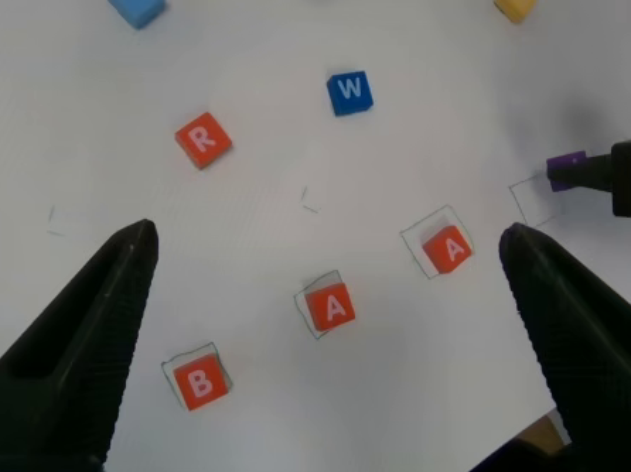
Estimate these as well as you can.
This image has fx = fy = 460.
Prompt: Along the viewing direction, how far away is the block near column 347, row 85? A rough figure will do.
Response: Around 37 centimetres

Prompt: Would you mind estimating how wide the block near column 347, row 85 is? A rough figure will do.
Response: Around 3 centimetres

